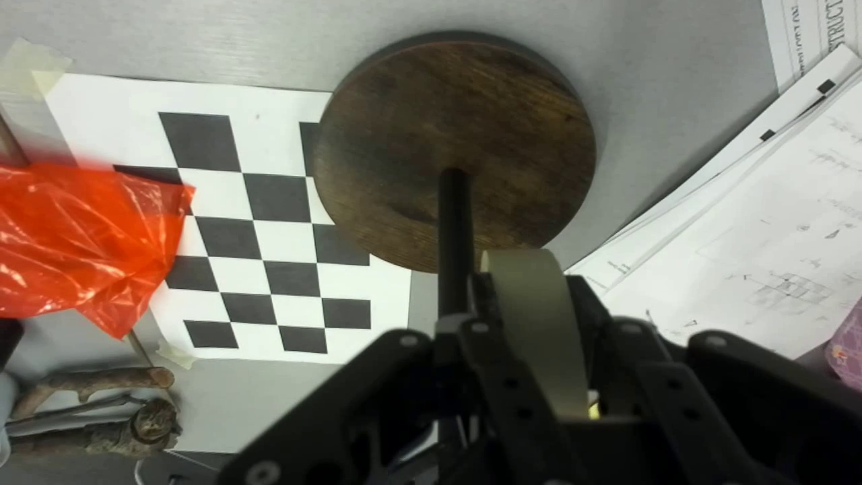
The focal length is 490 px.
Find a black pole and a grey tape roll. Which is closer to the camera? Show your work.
Black pole: at (453, 194), depth: about 27.8 cm
Grey tape roll: at (534, 300), depth: about 16.4 cm
Compare the depths: 16.4 < 27.8
Closer to the camera: grey tape roll
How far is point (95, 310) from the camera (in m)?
0.379
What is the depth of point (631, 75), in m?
0.268
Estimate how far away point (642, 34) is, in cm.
25.2
